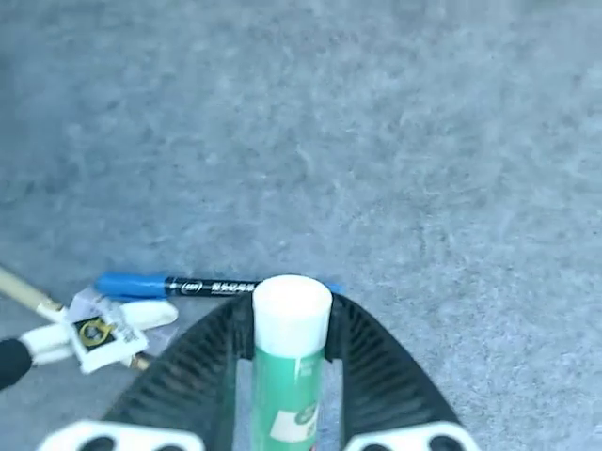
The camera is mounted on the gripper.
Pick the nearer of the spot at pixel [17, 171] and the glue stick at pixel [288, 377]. The glue stick at pixel [288, 377] is in front.
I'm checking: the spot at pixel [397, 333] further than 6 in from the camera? Yep
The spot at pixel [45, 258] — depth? Somewhere near 25.3 cm.
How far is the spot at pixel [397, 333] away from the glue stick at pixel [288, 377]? They're about 15.1 cm apart.
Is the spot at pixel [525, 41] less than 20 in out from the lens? Yep
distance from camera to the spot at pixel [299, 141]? Somewhere near 22.8 cm.
